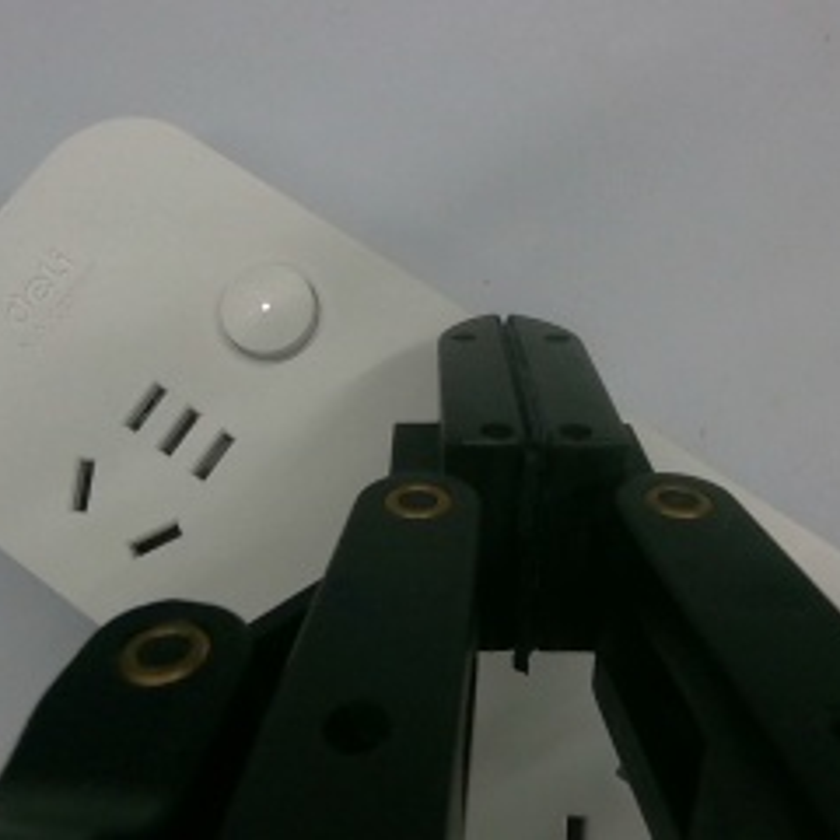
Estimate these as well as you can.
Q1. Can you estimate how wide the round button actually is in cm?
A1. 1.4 centimeters

